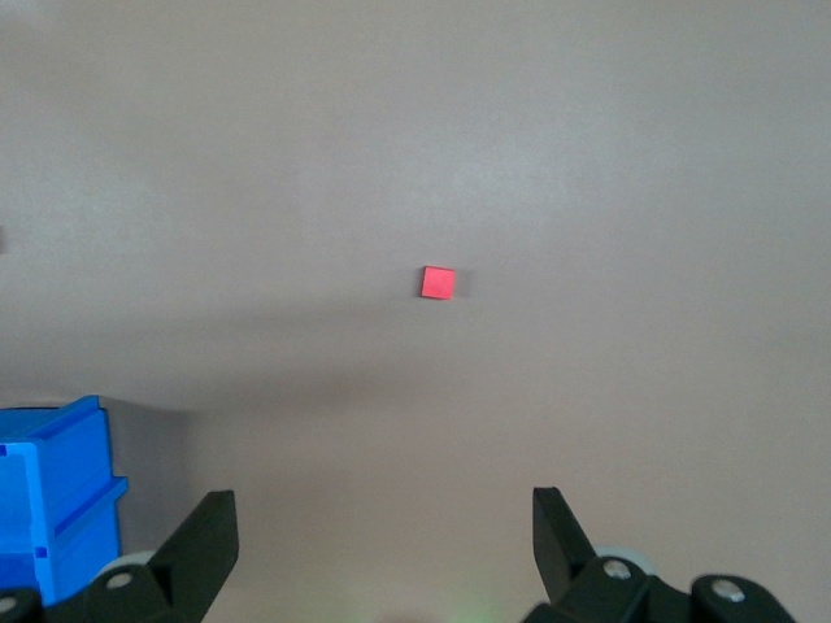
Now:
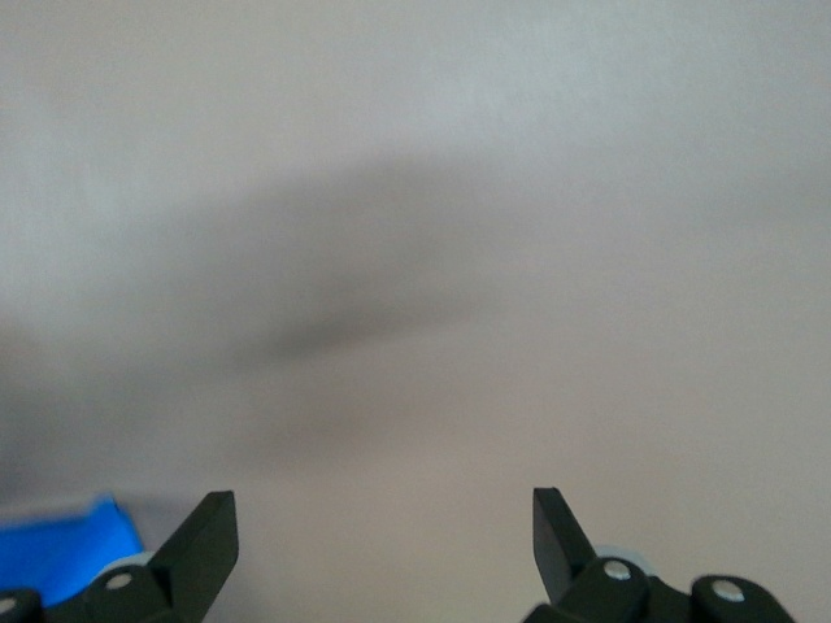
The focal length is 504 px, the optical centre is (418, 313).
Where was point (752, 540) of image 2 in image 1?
[611, 497]
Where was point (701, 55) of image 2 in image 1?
[589, 123]
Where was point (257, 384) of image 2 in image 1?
[244, 309]
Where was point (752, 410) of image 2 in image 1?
[614, 383]
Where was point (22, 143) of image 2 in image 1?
[114, 96]
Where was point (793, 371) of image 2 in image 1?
[643, 355]
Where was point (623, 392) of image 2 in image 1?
[522, 355]
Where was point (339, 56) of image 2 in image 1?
[356, 80]
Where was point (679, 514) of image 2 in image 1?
[557, 466]
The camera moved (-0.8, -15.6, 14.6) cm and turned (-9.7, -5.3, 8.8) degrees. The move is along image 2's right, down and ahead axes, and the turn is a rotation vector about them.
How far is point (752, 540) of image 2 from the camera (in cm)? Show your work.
Same point in image 1: (611, 497)
Lens distortion: small
Corrected for the turn = (611, 497) rotated by (9.7, 5.3, -8.8) degrees = (677, 376)
Parallax in y = 376 - 540 = -164 px
Pixels from centre = 376 - 313 = 63 px
Depth = (focal length * move down - pixels from centre * move ahead) / parallax = (504 * (-15.6) - 63 * 14.6) / (-164) = (-7862.4 - 919.8) / (-164) = -8782.2 / (-164) = 53.6 cm
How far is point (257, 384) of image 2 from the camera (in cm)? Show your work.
Same point in image 1: (244, 309)
Lens distortion: small
Corrected for the turn = (244, 309) rotated by (9.7, 5.3, -8.8) degrees = (288, 247)
Parallax in y = 247 - 384 = -137 px
Pixels from centre = 247 - 313 = -66 px
Depth = (focal length * move down - pixels from centre * move ahead) / parallax = (504 * (-15.6) - (-66) * 14.6) / (-137) = (-7862.4 - (-963.6)) / (-137) = -6898.8 / (-137) = 50.4 cm
